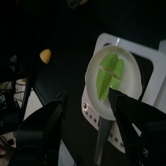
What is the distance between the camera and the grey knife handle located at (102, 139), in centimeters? 23.5 centimeters.
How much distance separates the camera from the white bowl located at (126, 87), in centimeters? 21.9 centimeters.
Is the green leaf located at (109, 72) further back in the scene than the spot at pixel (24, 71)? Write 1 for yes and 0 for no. 0
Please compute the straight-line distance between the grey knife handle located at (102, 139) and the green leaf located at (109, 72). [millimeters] 117 millimeters.
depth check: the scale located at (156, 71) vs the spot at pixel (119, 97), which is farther The scale located at (156, 71).
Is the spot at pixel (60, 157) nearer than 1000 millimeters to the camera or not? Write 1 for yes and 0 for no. 1
